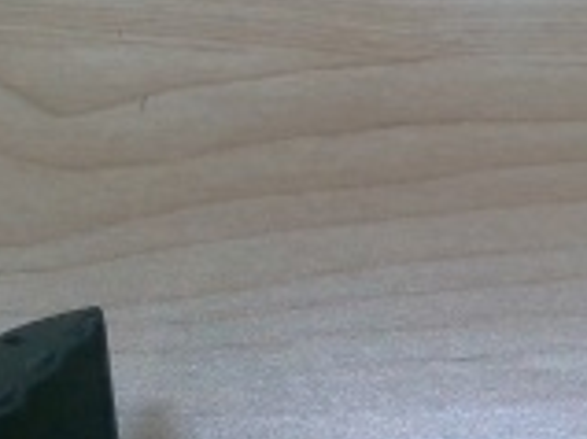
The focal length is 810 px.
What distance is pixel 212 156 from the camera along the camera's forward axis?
0.138m

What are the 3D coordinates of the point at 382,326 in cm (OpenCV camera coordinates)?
(1.3, 1.6, 11.7)

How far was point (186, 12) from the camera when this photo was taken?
0.157 m

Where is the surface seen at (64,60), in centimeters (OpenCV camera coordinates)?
(-4.0, -2.8, 15.3)

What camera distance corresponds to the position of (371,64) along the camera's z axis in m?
0.146

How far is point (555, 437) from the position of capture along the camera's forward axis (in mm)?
105

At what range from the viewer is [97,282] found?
0.416 feet

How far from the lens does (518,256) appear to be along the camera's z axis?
0.121 meters

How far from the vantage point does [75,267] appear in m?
0.128

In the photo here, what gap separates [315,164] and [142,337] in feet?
0.130

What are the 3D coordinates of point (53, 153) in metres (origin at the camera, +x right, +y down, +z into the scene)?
(-0.039, -0.011, 0.142)

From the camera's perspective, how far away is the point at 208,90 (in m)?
0.146

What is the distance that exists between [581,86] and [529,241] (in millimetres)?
34

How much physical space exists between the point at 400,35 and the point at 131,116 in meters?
0.050

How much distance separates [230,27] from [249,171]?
0.033 m

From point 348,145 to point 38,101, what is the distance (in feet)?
0.180

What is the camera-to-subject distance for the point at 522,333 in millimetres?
114

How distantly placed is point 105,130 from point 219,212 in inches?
1.05
